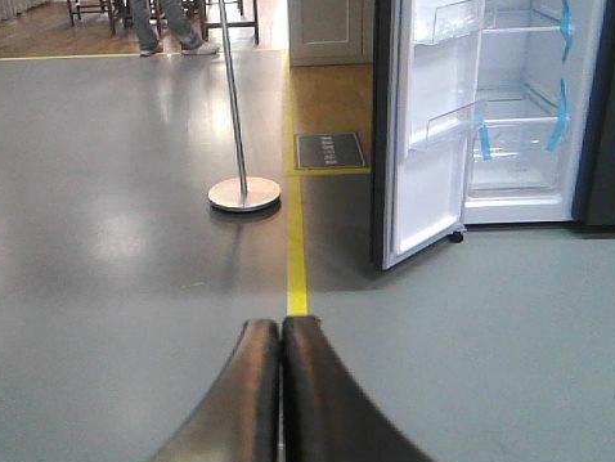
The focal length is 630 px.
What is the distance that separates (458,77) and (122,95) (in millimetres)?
2499

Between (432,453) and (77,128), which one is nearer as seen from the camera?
(432,453)

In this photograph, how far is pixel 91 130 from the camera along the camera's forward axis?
317.5 centimetres

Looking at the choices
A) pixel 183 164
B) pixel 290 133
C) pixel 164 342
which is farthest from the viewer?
pixel 290 133

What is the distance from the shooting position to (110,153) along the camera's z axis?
9.425 ft

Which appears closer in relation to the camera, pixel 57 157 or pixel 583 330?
pixel 583 330

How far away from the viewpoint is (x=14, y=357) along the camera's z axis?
1587mm

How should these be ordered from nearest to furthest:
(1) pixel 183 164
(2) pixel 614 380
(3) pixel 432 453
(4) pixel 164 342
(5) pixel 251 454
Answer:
(5) pixel 251 454 < (3) pixel 432 453 < (2) pixel 614 380 < (4) pixel 164 342 < (1) pixel 183 164

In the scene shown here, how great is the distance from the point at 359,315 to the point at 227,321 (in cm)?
35.0

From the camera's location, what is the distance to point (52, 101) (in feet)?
12.06

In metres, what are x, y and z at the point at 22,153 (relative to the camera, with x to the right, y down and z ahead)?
(-1.330, -0.360, 2.912)

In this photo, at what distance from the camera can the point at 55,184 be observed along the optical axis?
8.403 ft

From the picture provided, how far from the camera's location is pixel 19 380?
1.51 m

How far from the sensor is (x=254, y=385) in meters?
0.09

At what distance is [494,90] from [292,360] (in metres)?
2.42

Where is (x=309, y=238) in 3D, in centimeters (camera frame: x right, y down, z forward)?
(0.6, 2.6, 207.9)

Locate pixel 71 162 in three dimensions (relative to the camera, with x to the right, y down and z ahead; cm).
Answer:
(-105.1, -30.3, 278.6)

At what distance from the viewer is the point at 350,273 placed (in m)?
1.88

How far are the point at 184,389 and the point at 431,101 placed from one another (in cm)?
94.7

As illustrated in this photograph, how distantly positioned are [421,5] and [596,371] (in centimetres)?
96.0

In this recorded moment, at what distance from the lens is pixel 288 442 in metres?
0.11

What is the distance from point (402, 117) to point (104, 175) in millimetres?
1507

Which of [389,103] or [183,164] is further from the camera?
[183,164]
